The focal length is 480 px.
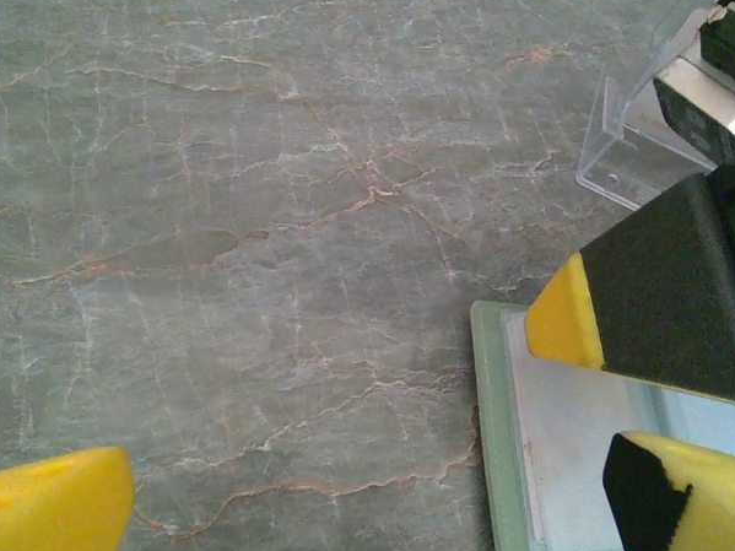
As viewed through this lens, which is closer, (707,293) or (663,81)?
(707,293)

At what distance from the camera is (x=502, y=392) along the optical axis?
7.65 inches

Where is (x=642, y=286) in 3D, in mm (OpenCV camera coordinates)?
(74, 3, 130)

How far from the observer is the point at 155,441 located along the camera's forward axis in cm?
16.9

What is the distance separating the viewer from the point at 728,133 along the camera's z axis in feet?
0.55

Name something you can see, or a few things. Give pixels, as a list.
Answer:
- clear acrylic stand (637, 139)

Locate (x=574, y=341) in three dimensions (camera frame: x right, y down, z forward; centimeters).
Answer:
(6.1, 1.9, 14.1)

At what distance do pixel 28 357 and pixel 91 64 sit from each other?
0.14m

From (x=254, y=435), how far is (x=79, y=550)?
0.10 meters

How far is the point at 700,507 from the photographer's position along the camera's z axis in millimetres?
69

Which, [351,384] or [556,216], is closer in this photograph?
[351,384]

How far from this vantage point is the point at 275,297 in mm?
199

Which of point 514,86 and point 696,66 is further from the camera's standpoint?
point 514,86

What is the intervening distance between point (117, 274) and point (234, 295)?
47mm

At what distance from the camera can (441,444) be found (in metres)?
0.19

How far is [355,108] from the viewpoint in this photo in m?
0.25

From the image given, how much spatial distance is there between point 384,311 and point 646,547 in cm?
13.6

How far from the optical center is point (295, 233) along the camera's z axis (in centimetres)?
21.3
